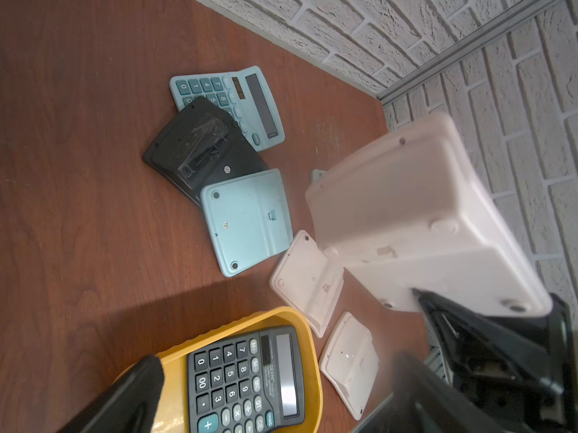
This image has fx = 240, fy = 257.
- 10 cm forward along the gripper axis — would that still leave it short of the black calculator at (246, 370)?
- yes
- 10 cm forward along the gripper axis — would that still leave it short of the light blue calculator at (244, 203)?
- yes
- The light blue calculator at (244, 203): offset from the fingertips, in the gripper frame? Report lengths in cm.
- The fingertips will meet the light blue calculator at (244, 203) after a gripper-frame move of 4.8 cm to the left, 4.2 cm down and 25.1 cm forward.
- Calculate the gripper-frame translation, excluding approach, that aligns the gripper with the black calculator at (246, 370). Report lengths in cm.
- Adjust 4.0 cm to the left and 20.5 cm down.
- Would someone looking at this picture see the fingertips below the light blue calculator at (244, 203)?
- Yes.
